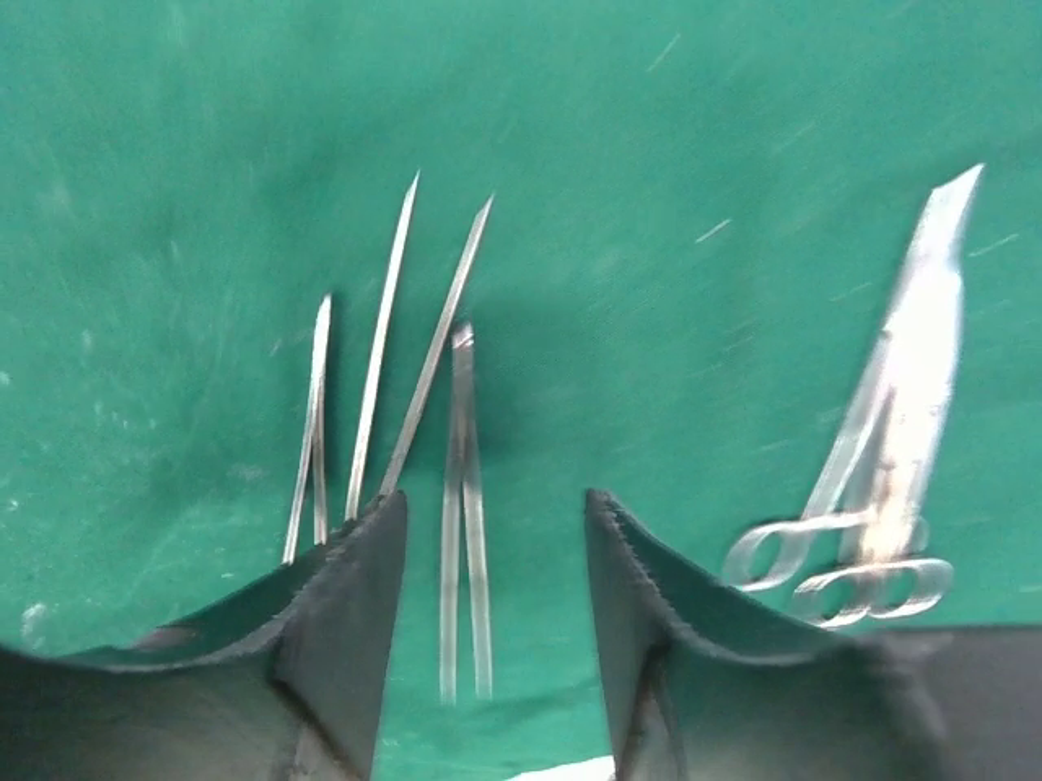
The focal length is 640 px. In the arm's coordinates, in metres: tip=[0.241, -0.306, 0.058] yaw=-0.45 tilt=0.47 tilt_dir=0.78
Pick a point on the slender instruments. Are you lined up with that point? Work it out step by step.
Slender instruments: pixel (463, 490)
Where the gripper would land: (480, 437)
Error right in the image ≈ -0.005 m
Error up in the image ≈ -0.017 m
Image right, in the arm's axes = (cos(yaw), sin(yaw)) = (cos(-0.45), sin(-0.45)) = (0.900, -0.435)
Image up, in the arm's axes = (-sin(yaw), cos(yaw)) = (0.435, 0.900)
Move = error right × image right + error up × image up = -0.005 × (0.900, -0.435) + (-0.017) × (0.435, 0.900) = (-0.012, -0.013) m
Goal = tip + move = (0.241, -0.306) + (-0.012, -0.013) = (0.229, -0.319) m
Length of the move = √((-0.012)² + (-0.013)²) = 0.018 m
Lined up (within 0.02 m)? 0.018 < 0.02, so yes
